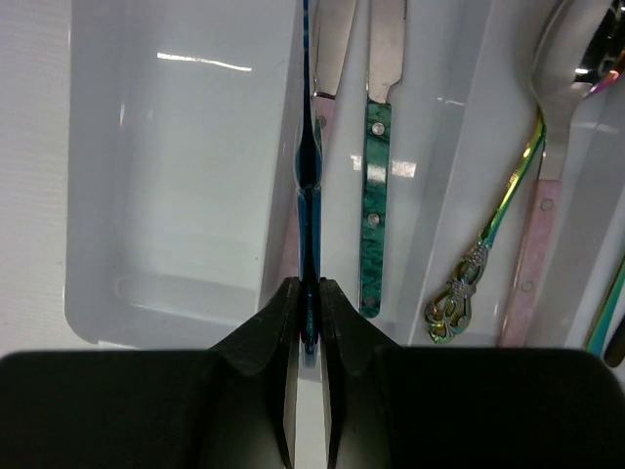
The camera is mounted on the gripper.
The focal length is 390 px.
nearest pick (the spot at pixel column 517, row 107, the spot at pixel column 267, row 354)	the spot at pixel column 267, row 354
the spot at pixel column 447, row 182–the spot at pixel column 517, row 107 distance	49 mm
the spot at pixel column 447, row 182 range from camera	201 mm
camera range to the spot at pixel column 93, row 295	210 mm
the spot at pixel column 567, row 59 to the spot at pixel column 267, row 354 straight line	180 mm
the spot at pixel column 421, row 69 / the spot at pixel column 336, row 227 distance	90 mm
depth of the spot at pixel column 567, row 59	165 mm
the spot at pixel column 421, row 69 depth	187 mm
